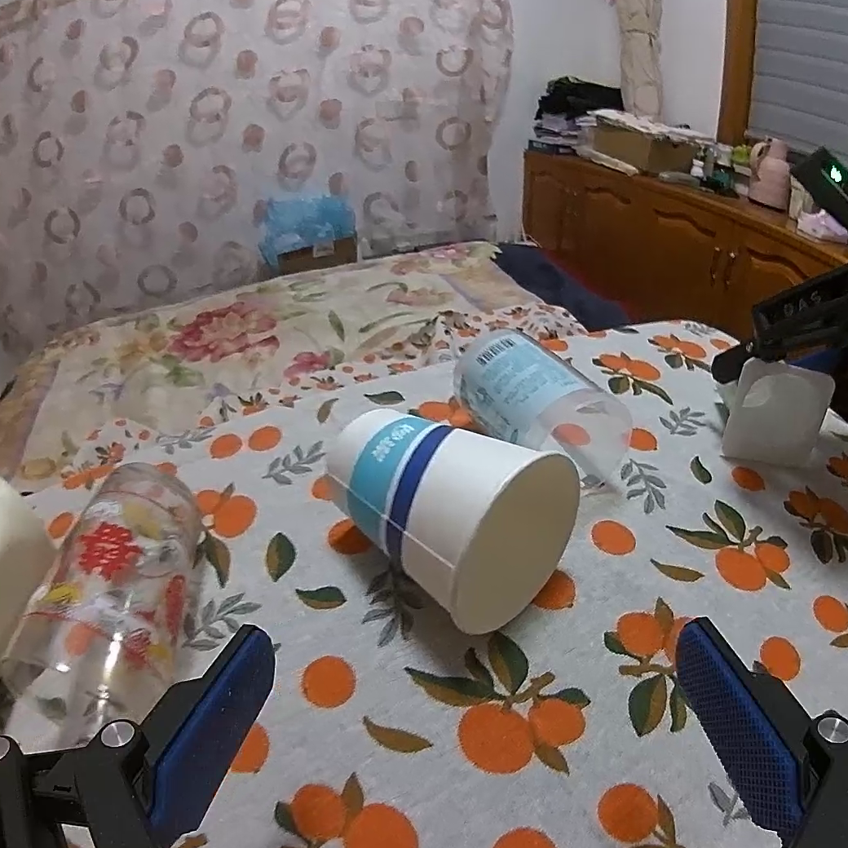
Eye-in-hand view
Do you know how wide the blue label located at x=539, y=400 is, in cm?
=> 4.7 cm wide.
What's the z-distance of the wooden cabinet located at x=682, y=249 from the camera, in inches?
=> 53.5 in from the camera.
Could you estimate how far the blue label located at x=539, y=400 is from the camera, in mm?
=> It's 213 mm away.
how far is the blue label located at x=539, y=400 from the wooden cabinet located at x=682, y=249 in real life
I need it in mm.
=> Somewhere around 1481 mm.
